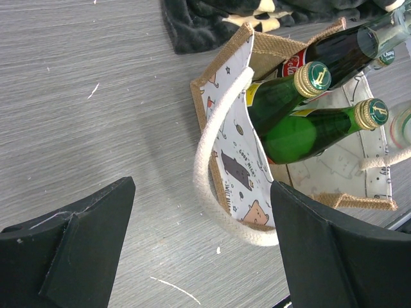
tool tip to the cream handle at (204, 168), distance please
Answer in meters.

Close to 0.010 meters.

